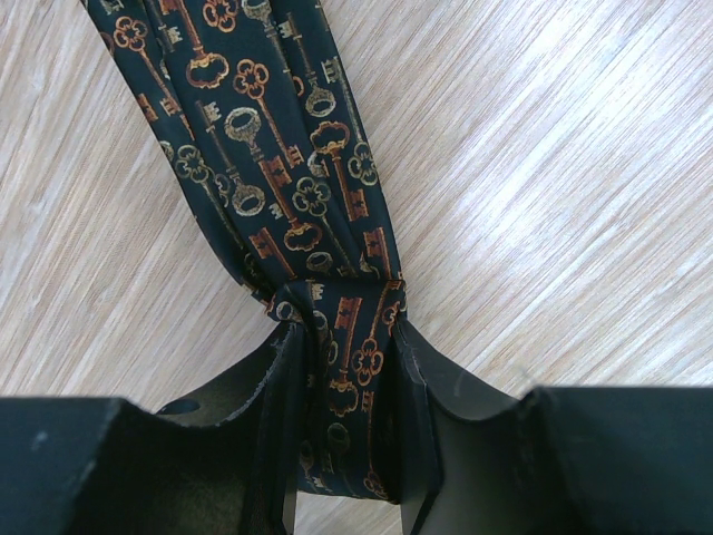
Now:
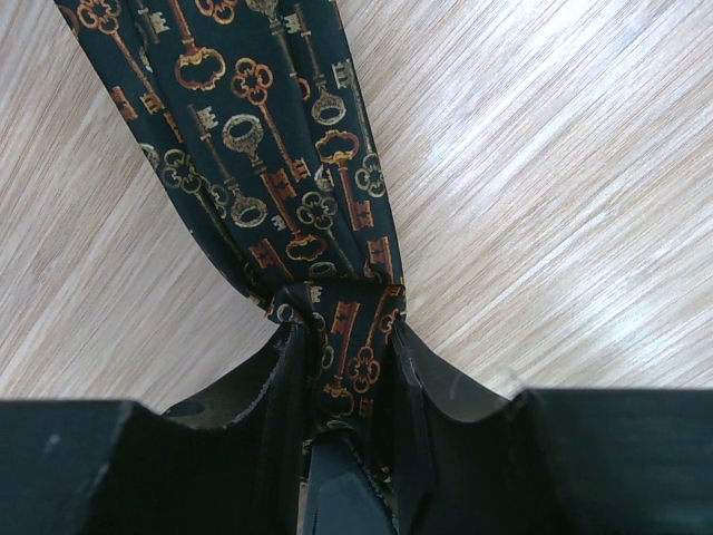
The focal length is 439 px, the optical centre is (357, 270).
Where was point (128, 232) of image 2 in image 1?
[166, 263]
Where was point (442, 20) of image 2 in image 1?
[429, 58]
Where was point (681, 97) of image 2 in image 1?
[673, 107]
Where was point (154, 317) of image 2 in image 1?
[186, 344]
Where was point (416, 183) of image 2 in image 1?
[420, 206]
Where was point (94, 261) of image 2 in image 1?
[136, 291]
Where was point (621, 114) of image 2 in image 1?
[614, 127]
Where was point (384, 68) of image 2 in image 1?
[381, 103]
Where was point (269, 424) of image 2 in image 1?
on the gripper
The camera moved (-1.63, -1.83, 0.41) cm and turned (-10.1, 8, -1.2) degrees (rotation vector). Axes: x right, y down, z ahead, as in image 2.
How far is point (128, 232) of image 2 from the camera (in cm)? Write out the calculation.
Match in image 1: (166, 263)
Lens distortion: small
Corrected for the turn = (166, 263) rotated by (10.1, -8, 1.2) degrees = (84, 176)
Shift in y = 176 - 232 = -56 px
Pixels from centre = 176 - 270 = -94 px
Depth = (focal length * move down - pixels from centre * move ahead) / shift = (439 * (-1.83) - (-94) * 0.41) / (-56) = (-803.37 - (-38.54)) / (-56) = -764.83 / (-56) = 13.7 cm
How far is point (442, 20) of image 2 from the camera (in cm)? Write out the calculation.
Match in image 1: (429, 58)
Lens distortion: small
Corrected for the turn = (429, 58) rotated by (10.1, -8, 1.2) degrees = (377, -42)
Shift in x = 377 - 442 = -65 px
Pixels from centre = 377 - 357 = 20 px
Depth = (focal length * move right - pixels from centre * move ahead) / shift = (439 * (-1.63) - 20 * 0.41) / (-65) = (-715.57 - 8.2) / (-65) = -723.77 / (-65) = 11.1 cm
